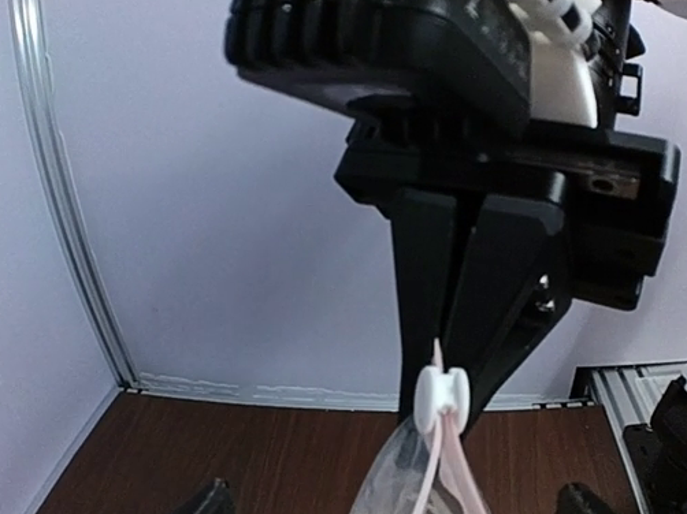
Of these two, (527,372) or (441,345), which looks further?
(527,372)

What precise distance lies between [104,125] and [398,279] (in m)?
0.552

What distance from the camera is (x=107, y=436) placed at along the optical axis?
560mm

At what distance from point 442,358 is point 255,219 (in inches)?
18.23

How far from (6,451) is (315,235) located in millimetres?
489

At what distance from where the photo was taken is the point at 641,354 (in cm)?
54.3

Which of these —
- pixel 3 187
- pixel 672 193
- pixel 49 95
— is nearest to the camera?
pixel 672 193

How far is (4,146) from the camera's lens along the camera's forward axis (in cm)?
48.0

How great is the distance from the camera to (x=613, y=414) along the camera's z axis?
19.13 inches

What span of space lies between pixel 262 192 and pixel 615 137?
465 millimetres

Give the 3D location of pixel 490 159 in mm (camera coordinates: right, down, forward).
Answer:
(38, -26, 114)

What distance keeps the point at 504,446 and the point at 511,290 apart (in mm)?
455

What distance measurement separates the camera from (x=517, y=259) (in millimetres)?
103

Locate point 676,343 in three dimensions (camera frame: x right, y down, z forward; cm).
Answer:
(47.1, 12.2, 52.6)

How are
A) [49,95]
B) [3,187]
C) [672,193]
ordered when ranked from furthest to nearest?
[49,95], [3,187], [672,193]

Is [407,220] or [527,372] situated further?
[527,372]

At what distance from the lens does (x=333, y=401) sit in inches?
23.71

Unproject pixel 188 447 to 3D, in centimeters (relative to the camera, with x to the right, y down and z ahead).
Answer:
(-20.5, 24.2, 53.8)

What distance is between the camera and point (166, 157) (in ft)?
1.758

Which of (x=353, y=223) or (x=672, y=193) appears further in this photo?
(x=353, y=223)

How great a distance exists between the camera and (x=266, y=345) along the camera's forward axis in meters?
0.627

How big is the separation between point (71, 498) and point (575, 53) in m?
0.645

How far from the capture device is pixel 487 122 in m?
0.072
